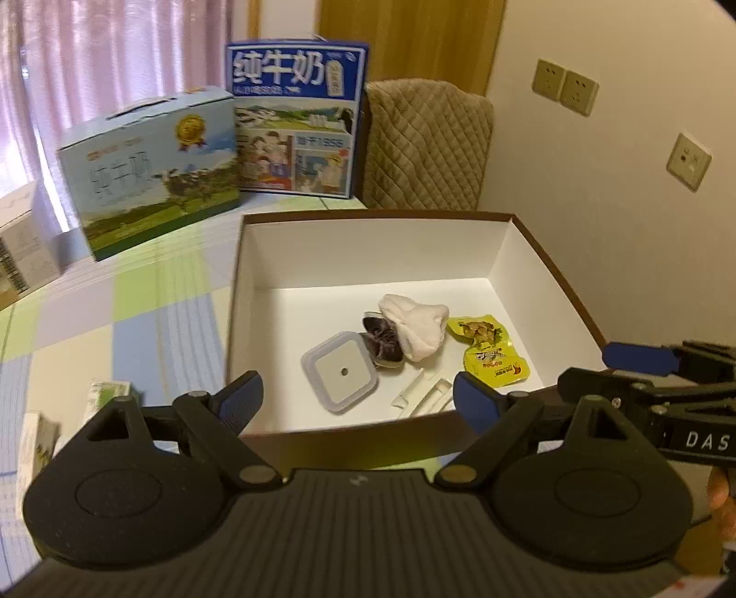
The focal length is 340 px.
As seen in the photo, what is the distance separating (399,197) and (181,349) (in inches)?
22.89

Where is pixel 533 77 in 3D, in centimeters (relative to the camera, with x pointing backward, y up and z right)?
(-64.6, 53.2, 42.9)

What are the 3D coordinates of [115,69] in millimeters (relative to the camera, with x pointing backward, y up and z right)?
(-857, 862, -944)

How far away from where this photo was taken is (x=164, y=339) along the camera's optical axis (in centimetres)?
36.6

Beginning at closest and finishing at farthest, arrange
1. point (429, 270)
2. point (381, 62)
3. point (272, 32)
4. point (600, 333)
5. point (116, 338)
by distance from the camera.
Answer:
1. point (600, 333)
2. point (116, 338)
3. point (429, 270)
4. point (381, 62)
5. point (272, 32)

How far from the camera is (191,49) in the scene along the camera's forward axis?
941 mm

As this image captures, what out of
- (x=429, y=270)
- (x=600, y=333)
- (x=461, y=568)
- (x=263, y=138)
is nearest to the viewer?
(x=461, y=568)

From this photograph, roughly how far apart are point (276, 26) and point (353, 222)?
0.641 meters

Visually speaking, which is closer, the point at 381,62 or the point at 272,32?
the point at 381,62

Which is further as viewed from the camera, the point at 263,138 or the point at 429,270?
the point at 263,138

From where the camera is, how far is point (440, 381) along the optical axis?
37.2 cm

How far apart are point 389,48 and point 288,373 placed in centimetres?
64.9

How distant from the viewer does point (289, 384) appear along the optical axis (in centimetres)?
35.0

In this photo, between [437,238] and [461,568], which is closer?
[461,568]

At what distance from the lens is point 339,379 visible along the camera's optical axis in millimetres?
321

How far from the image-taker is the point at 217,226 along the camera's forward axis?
1.719ft

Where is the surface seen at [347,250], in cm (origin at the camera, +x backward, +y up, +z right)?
(-41.5, 5.1, -1.5)

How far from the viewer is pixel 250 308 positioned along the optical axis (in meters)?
0.388

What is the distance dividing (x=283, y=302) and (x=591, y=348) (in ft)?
1.193

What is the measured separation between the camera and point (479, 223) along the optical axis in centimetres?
42.0

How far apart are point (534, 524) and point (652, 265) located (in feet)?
2.610

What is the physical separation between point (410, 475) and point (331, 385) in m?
0.263

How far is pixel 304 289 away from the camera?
44.7cm
